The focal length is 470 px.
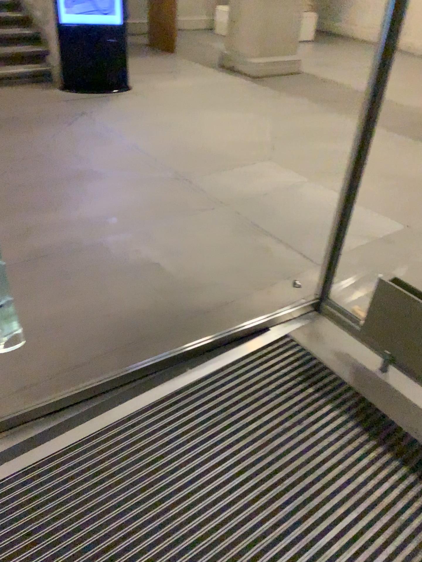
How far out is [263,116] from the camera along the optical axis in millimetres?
4852

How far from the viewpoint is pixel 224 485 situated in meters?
1.48

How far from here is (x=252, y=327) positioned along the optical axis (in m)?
2.09

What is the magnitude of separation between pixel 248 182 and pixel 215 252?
3.35ft

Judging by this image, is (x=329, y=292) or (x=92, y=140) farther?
(x=92, y=140)

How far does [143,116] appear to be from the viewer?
4625 millimetres

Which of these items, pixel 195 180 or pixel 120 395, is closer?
pixel 120 395

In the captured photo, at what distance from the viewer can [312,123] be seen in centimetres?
475

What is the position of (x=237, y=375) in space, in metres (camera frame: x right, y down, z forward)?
(0.11, 0.40, 1.87)

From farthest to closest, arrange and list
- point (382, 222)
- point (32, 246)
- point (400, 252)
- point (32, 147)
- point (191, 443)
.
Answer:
point (32, 147) → point (382, 222) → point (400, 252) → point (32, 246) → point (191, 443)

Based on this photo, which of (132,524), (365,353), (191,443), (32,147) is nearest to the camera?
(132,524)

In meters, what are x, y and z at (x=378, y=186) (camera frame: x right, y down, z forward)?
(1.28, -0.68, 3.56)

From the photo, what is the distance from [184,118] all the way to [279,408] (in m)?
3.58

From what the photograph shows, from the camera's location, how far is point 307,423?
1.70 meters

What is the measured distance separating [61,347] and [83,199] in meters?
1.39

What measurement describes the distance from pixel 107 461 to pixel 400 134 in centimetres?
438

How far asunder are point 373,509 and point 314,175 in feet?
8.77

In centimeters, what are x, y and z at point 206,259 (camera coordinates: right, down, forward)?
(-2, -9, 257)

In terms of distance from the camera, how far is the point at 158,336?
6.67 feet

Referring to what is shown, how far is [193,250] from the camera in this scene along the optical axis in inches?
104

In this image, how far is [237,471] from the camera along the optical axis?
59.8 inches

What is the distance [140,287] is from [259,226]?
3.16ft

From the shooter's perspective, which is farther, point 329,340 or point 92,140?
point 92,140
